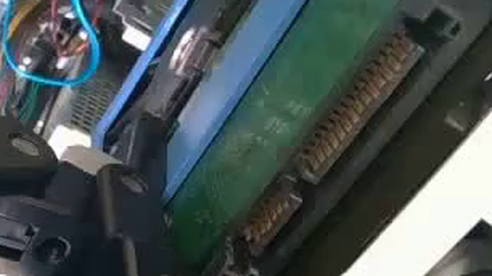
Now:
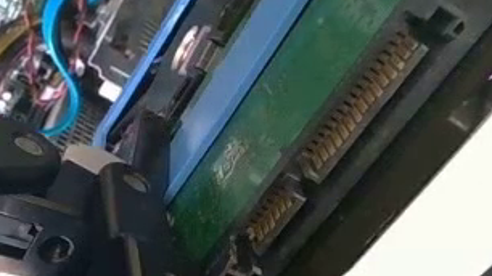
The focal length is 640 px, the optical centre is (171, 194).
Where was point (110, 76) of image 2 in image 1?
[133, 24]
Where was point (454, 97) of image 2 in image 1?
on the gripper
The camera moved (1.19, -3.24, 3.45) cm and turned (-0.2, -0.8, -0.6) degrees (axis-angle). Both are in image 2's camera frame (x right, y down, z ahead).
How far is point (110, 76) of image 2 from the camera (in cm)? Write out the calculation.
In image 1: (133, 24)
Lens distortion: small
Without the rotation = (133, 24) rotated by (0.2, 0.8, 0.6) degrees = (144, 21)
Disparity in y = 21 - 76 = -55 px
Pixels from centre = 21 - 194 = -173 px
Depth = (focal length · move down - pixels from centre · move ahead) / disparity = (640 · (-3.24) - (-173) · 3.45) / (-55) = (-2073.6 - (-596.85)) / (-55) = -1476.75 / (-55) = 26.9 cm
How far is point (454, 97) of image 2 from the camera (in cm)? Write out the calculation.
In image 1: it moves with the camera, so can't triangulate
Depth ≈ 8.9 cm
